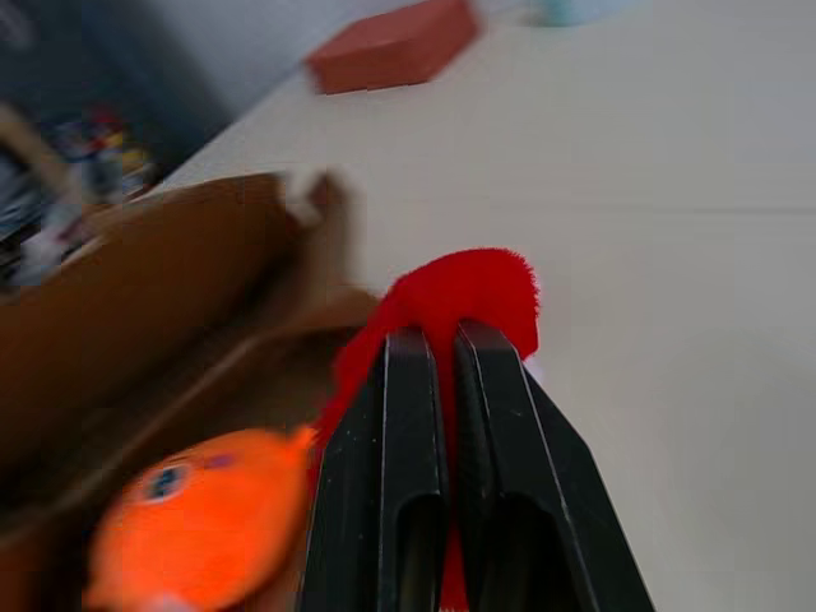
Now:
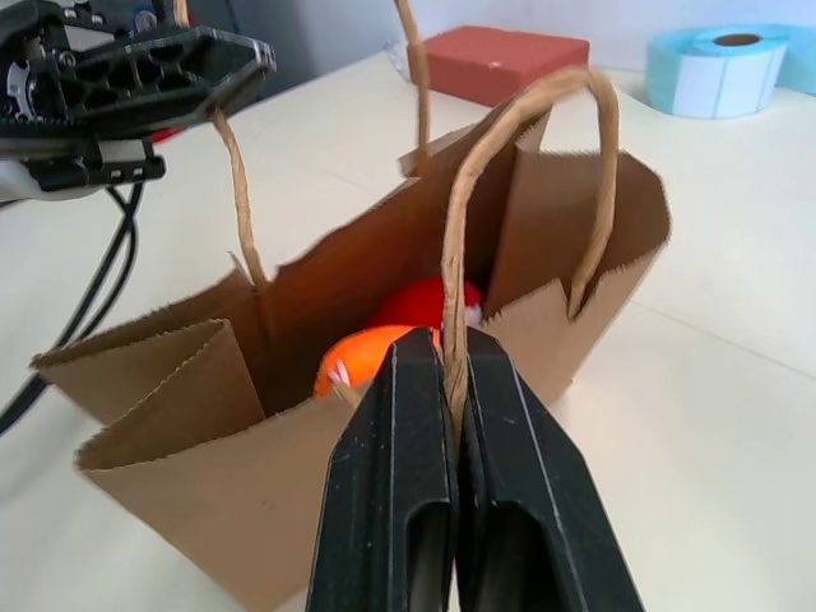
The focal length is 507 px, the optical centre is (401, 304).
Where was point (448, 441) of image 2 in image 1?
on the gripper
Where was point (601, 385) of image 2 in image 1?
hidden
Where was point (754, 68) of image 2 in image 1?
out of view
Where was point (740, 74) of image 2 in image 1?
out of view
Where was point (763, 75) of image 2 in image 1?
out of view
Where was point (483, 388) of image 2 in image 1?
on the gripper
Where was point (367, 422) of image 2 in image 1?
on the gripper
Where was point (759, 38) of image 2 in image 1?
out of view
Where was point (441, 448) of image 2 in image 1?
on the gripper
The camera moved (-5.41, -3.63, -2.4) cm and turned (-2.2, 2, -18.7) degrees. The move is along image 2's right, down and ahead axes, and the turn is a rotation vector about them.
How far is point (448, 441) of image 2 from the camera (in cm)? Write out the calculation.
Same point in image 1: it moves with the camera, so can't triangulate
Depth by eye ≈ 6.2 cm
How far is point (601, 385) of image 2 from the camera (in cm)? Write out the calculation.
Same point in image 1: hidden, so can't triangulate
Depth by eye ≈ 27.7 cm
